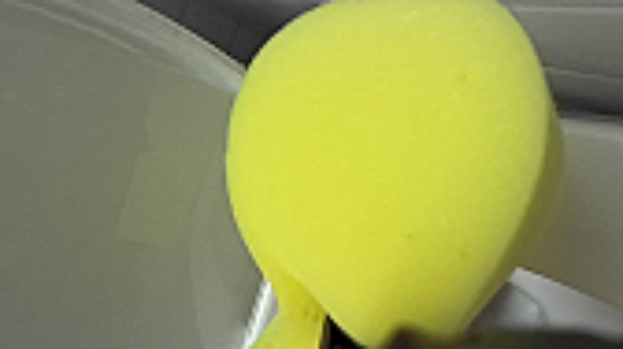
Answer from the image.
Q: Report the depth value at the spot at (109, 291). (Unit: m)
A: 0.24 m.
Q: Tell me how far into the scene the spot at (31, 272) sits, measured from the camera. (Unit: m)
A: 0.21 m.
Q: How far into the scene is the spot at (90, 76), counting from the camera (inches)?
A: 8 in.
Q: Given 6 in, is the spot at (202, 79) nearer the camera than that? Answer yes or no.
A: No.
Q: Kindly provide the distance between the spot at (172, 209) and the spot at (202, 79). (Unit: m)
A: 0.10 m.
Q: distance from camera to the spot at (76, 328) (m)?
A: 0.23 m.
